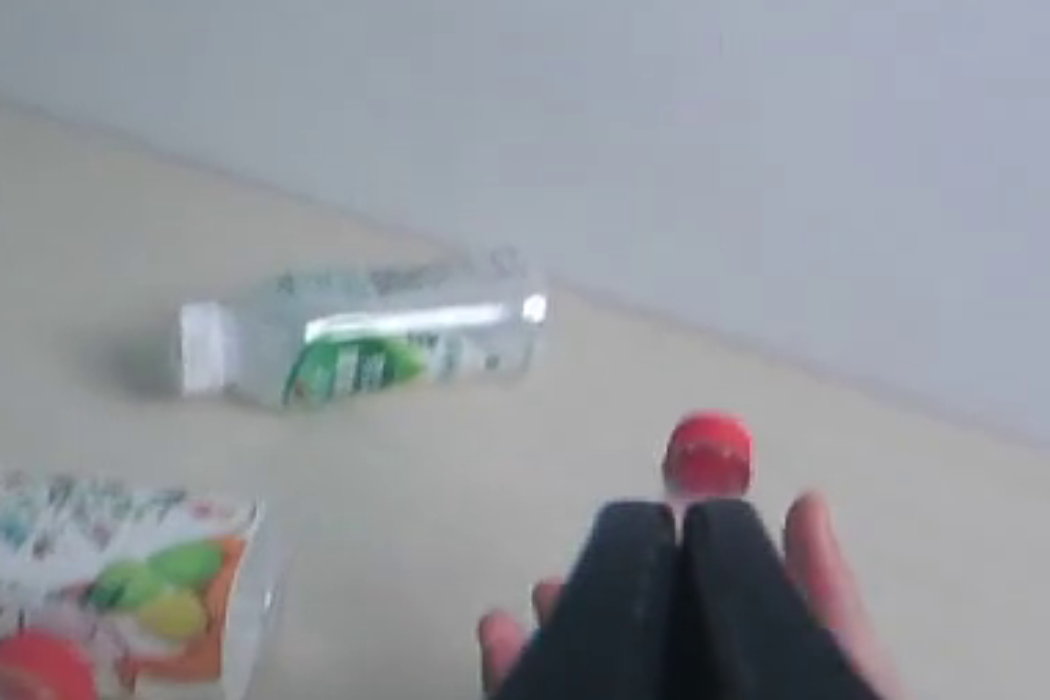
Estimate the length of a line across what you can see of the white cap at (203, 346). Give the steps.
Real size ≈ 4.1 cm
Endpoints: (203, 304), (203, 392)
Size in the image = 392 − 304 = 88 px
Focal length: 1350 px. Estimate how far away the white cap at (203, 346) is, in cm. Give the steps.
Depth = focal length × real size ÷ size in the image = 1350 × 4.1 ÷ 88 = 62.9 cm
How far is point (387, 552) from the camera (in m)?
0.57
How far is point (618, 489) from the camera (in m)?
0.63
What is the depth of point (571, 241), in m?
0.78
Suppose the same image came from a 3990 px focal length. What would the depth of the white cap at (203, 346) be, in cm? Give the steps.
Depth = focal length × real size ÷ size in the image = 3990 × 4.1 ÷ 88 = 185.9 cm
